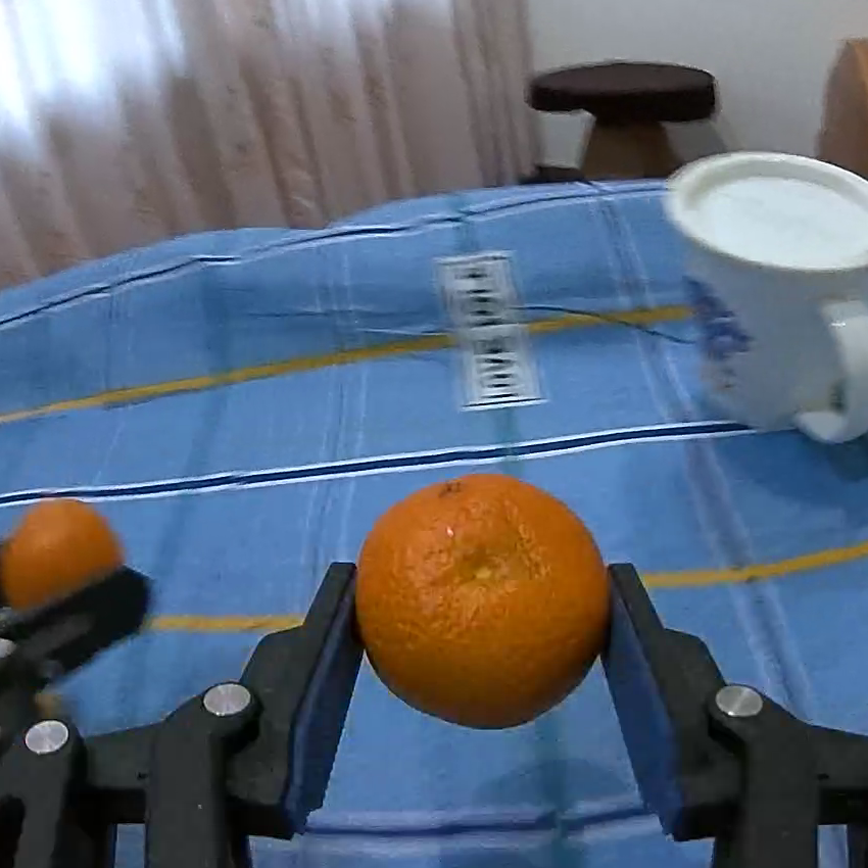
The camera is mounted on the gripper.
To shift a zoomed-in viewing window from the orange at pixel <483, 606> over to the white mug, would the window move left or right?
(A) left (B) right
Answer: (B) right
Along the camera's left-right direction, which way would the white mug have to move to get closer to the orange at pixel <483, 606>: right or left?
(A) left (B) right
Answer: (A) left
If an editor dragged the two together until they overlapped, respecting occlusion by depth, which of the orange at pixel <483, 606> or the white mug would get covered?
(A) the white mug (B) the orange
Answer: (A) the white mug
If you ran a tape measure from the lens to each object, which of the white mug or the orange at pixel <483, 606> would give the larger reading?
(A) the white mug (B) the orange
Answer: (A) the white mug
